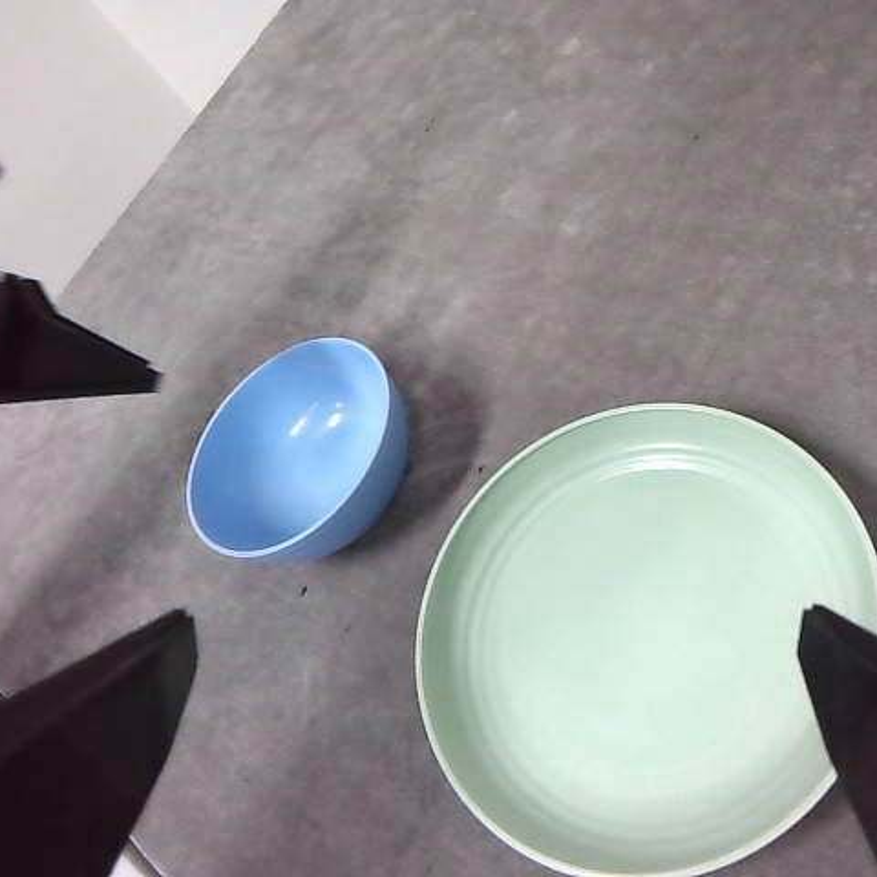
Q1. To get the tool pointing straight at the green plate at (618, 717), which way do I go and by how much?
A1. You'd go 5.0 cm to the right and 16.2 cm down.

